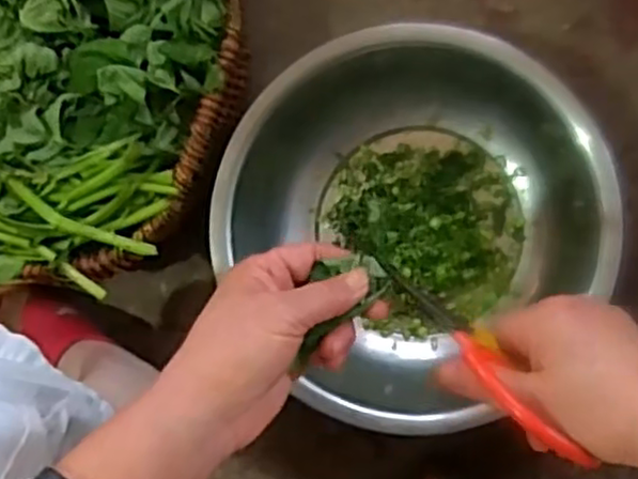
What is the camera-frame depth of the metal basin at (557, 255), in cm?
68.3
